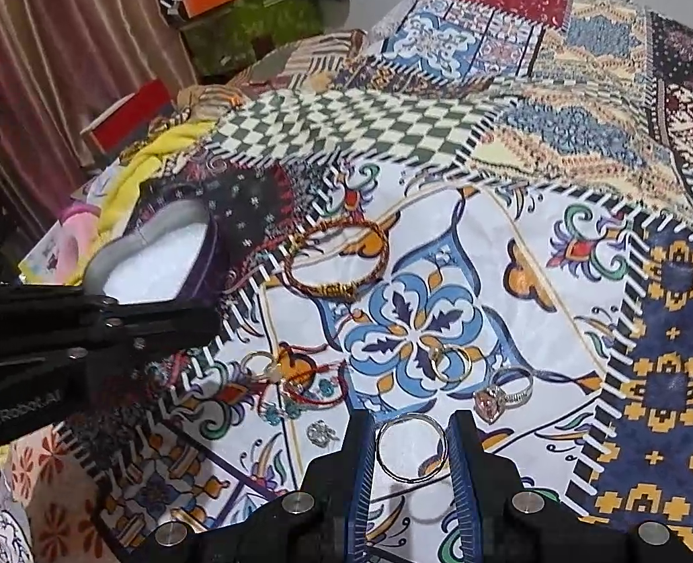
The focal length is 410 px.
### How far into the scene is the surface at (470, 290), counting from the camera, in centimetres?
20.5 cm

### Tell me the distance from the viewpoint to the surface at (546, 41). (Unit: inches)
19.9 in

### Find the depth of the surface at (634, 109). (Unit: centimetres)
38.6 cm

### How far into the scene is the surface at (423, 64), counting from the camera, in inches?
20.2 in

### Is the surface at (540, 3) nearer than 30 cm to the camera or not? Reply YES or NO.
NO

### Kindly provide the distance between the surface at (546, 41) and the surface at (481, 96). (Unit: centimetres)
24.9 cm

